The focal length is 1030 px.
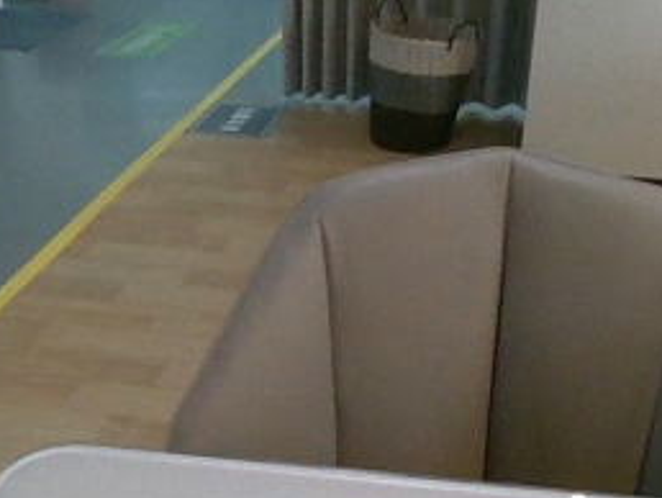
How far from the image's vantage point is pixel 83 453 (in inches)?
29.43

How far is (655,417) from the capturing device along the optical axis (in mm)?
762

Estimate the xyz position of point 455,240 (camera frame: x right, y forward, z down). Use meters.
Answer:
(0.093, 0.767, -0.005)

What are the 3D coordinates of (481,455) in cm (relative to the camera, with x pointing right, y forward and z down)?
(11.9, 79.7, 16.4)

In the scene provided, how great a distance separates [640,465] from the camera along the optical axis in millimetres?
774

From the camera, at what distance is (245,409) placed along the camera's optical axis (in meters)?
0.775

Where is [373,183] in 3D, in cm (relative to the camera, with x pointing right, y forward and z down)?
(3.2, 77.2, -4.6)

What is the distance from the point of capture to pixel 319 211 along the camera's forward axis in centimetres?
77.5

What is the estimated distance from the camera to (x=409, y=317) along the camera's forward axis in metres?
0.774

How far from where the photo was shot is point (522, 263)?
2.510 ft

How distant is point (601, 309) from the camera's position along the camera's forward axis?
2.468ft

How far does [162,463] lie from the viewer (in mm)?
742
